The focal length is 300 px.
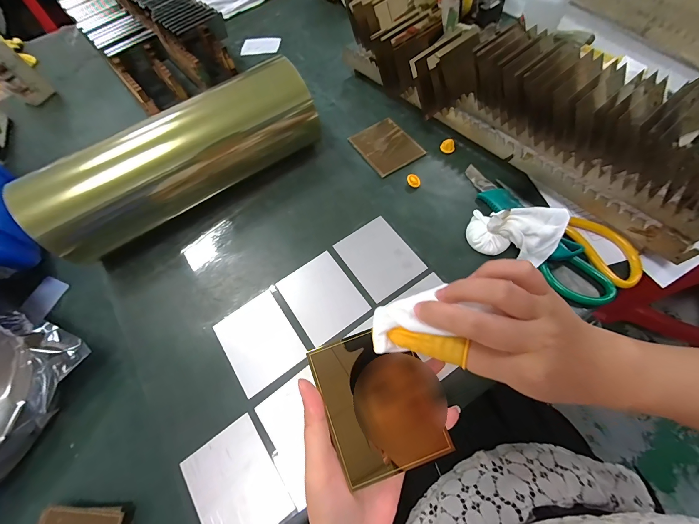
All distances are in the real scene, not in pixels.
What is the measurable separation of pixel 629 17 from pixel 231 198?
727mm

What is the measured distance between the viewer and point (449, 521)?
1.050ft

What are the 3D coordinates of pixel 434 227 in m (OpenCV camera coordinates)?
(0.114, -0.047, 0.400)

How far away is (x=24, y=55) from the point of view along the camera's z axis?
0.649 metres

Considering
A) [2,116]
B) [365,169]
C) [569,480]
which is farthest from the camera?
[2,116]

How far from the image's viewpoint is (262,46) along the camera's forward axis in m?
0.610

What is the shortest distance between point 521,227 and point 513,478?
28.0 centimetres

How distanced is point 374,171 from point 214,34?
1.295ft

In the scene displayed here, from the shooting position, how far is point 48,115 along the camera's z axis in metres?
0.584

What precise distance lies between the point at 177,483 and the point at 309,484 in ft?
0.612

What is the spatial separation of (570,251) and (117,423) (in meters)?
0.540

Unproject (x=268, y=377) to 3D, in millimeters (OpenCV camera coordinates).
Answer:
(-90, 130, 334)

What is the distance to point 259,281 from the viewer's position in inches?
15.00

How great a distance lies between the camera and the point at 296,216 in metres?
0.427

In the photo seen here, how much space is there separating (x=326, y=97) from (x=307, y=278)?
1.147 ft

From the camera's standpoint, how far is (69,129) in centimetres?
56.2

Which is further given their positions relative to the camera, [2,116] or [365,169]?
[2,116]

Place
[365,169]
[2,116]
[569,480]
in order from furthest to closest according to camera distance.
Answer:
[2,116] > [365,169] > [569,480]

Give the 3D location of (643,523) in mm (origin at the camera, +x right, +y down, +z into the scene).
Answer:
(206, 183, 208)

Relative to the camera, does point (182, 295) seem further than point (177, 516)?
Yes

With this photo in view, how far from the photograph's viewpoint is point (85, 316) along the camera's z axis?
38.1cm

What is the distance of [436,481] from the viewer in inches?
14.38

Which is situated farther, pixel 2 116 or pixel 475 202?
pixel 2 116
